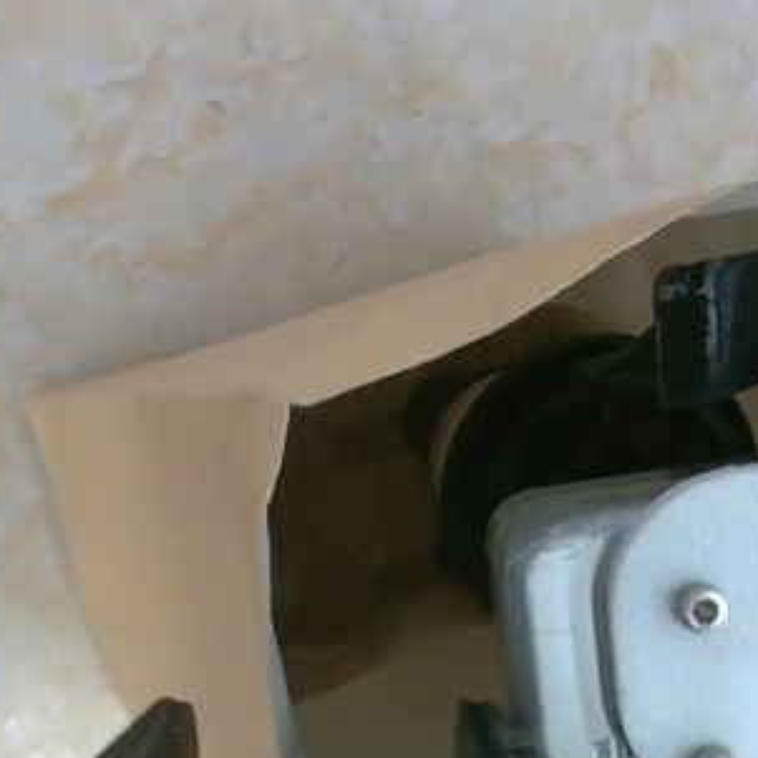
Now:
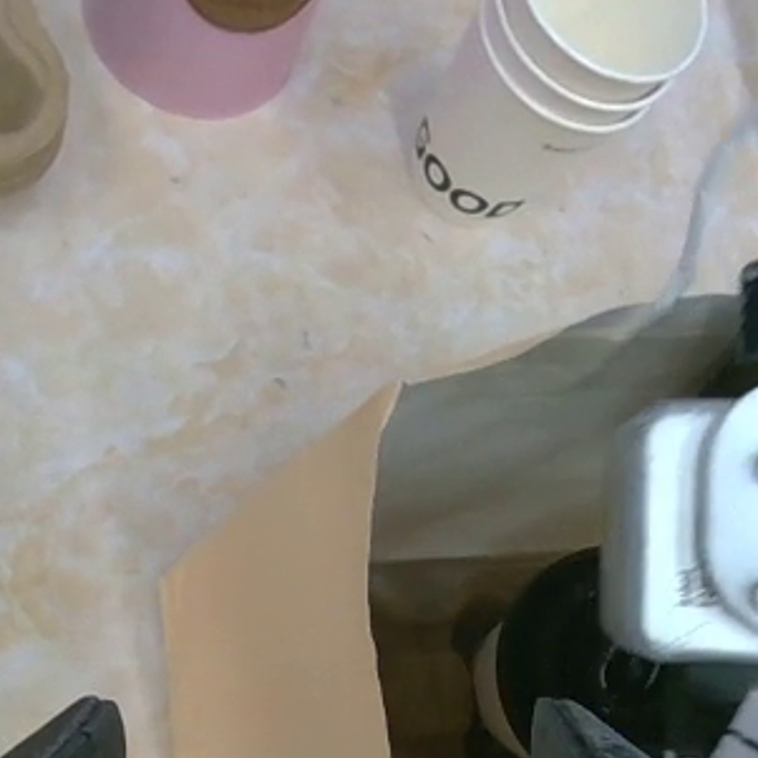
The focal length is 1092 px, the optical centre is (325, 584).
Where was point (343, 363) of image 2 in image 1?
[298, 73]
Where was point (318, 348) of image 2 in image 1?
[264, 53]
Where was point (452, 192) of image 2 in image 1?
out of view
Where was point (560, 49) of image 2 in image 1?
out of view
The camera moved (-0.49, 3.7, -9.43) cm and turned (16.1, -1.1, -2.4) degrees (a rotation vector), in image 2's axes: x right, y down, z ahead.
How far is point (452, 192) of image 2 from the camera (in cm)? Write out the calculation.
Same point in image 1: out of view, so can't triangulate
Depth ≈ 53.4 cm
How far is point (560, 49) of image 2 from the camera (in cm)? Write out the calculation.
Same point in image 1: out of view, so can't triangulate
Depth ≈ 42.0 cm
